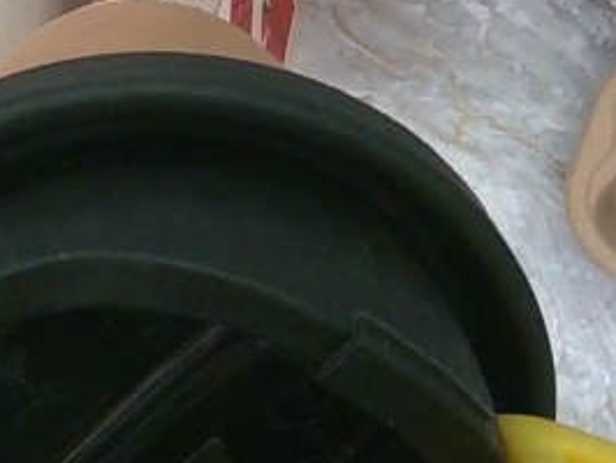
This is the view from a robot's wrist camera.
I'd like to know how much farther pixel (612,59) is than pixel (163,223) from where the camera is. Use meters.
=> roughly 0.37 m
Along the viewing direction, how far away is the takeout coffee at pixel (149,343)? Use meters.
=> roughly 0.08 m
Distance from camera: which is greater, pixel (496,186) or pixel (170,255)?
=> pixel (496,186)
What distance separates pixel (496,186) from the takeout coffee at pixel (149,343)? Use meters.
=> roughly 0.39 m
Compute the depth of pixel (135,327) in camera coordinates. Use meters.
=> roughly 0.08 m
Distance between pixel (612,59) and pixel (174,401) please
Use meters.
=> roughly 0.40 m
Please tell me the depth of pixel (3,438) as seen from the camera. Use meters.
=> roughly 0.08 m
